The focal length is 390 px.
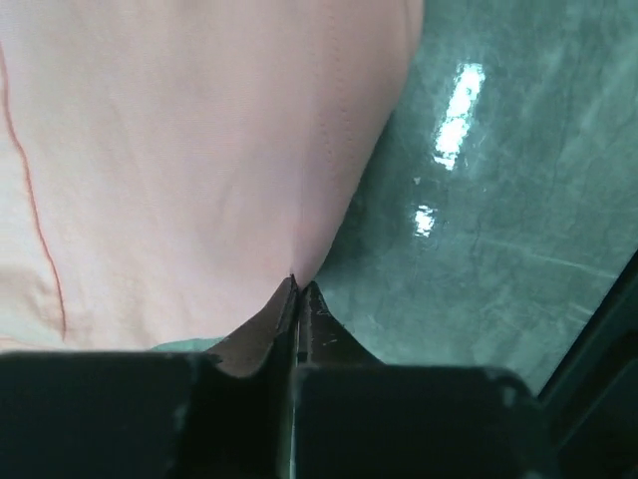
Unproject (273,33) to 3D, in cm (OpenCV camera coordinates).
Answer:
(-1.3, -6.4, 11.9)

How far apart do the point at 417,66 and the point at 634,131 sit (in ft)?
0.228

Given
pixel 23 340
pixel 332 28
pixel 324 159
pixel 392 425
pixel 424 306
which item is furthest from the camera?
pixel 23 340

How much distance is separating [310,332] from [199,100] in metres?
0.089

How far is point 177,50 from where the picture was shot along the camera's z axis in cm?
12.5

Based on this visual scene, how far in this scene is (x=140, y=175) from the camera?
5.88 inches

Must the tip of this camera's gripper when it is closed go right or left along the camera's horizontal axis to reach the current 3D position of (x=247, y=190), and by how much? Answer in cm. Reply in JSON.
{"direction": "left", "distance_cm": 2.0}

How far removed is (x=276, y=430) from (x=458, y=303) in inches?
4.34

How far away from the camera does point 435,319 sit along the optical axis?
0.535 ft

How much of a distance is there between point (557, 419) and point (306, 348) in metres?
0.159

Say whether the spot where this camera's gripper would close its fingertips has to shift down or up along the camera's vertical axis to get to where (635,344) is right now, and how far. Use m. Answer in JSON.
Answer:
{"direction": "down", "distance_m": 0.023}

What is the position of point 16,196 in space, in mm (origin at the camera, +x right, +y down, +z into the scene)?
(-127, -19, 163)

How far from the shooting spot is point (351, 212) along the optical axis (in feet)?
0.475

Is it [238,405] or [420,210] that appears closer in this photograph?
[238,405]

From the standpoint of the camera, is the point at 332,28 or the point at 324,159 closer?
the point at 332,28

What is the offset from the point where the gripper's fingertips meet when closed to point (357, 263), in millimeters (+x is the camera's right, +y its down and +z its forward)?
(22, -9, 6)

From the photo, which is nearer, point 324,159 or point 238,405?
point 238,405

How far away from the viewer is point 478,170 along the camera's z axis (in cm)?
13.0

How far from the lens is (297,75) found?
12.4 cm

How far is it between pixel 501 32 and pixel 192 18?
9.2cm

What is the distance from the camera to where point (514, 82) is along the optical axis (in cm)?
11.6

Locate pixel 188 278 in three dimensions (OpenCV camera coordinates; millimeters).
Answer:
(-57, 16, 171)

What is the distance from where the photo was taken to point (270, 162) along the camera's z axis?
139 millimetres

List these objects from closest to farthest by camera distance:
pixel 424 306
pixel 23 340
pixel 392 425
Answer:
pixel 392 425 < pixel 424 306 < pixel 23 340

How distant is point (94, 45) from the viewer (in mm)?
128

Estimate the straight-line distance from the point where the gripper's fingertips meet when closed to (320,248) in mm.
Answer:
17

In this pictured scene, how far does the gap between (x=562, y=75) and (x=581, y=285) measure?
0.257 ft
